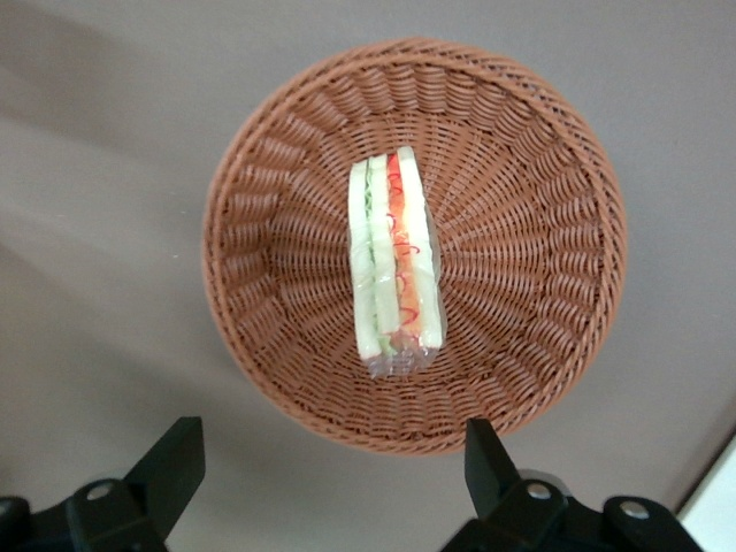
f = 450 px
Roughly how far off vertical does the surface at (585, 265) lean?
26 degrees

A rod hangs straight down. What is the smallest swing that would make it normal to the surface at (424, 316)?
35 degrees

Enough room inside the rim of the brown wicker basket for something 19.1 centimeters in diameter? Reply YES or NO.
YES

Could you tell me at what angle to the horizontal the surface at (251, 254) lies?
62 degrees

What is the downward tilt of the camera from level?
76 degrees

